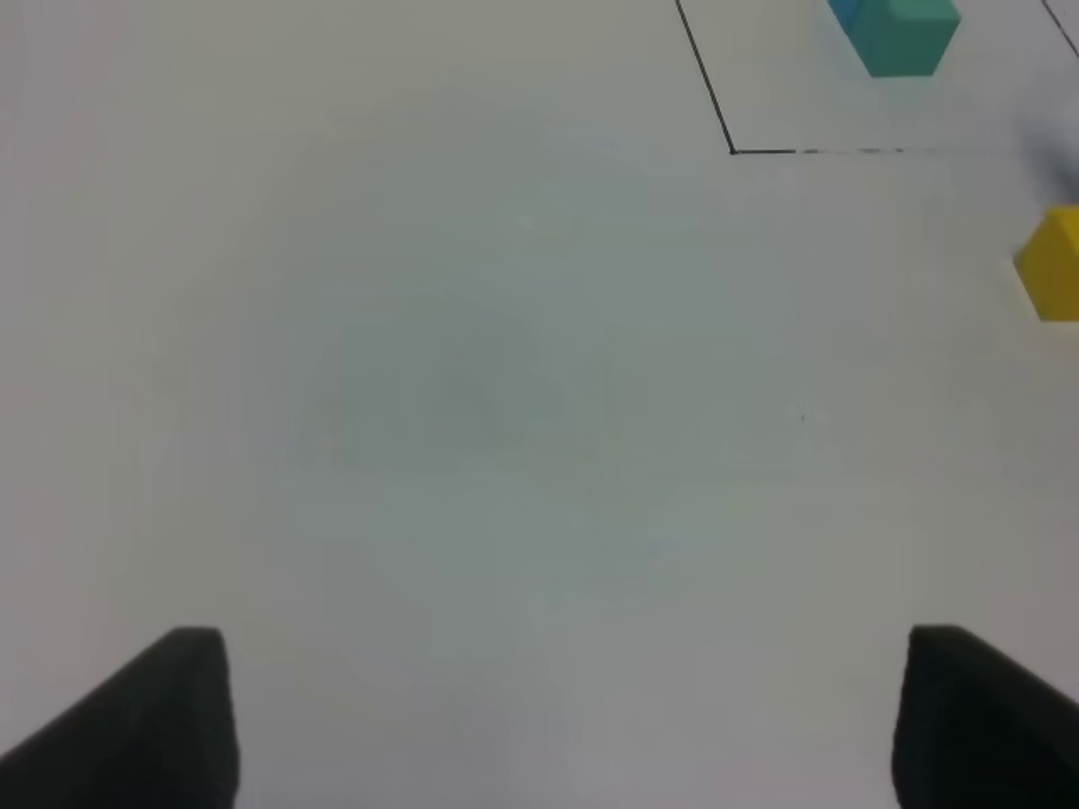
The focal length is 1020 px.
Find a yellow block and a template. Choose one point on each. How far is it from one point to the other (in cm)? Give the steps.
Yellow block: pixel (1054, 260), depth ≈ 48.2 cm
Template: pixel (793, 93), depth ≈ 56.1 cm
Difference in the image plane ≈ 14.4 cm
Depth difference = 56.1 − 48.2 = 7.9 cm
Distance = √(difference in the image plane² + depth difference²) = √(14.4² + 7.9²) = 16.4 cm
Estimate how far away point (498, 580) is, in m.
0.373
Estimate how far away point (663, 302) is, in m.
0.460
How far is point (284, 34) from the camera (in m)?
0.560
